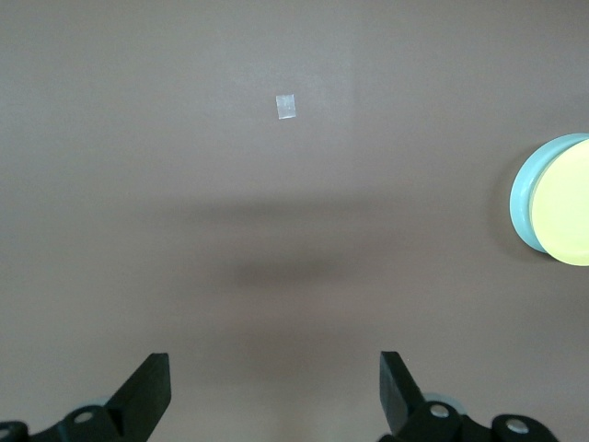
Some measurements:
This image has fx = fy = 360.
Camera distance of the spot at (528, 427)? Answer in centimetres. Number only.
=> 9.2
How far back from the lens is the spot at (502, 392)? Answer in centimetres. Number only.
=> 59.5
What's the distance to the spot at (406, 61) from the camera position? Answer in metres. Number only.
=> 0.478
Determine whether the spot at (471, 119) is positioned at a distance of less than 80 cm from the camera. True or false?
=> true
